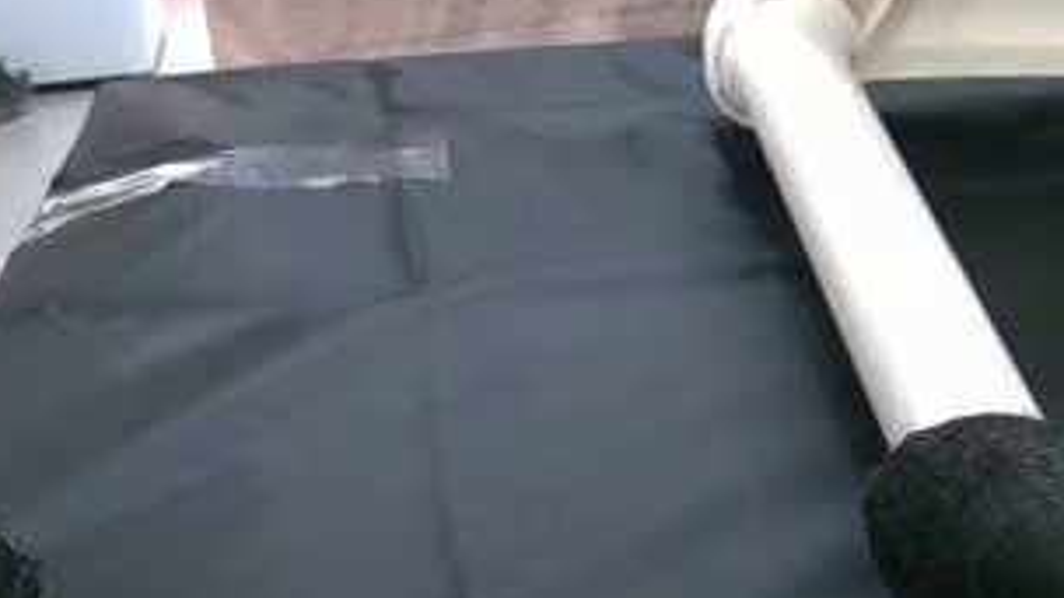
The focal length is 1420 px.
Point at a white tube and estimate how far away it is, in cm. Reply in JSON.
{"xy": [925, 347], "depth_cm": 31.7}
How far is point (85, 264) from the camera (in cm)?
50.0
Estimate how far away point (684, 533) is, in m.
0.313
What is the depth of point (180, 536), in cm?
32.8
